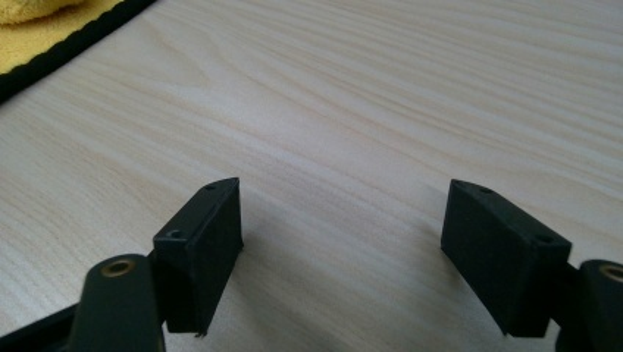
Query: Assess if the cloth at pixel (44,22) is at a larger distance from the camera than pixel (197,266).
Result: Yes
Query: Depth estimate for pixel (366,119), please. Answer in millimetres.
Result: 132 mm
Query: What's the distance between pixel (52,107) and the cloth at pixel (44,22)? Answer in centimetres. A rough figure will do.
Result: 6 cm
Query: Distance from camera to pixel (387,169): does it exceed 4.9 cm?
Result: Yes
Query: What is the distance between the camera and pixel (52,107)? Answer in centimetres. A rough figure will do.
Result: 14 cm
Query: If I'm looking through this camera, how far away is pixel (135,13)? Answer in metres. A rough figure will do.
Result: 0.17 m
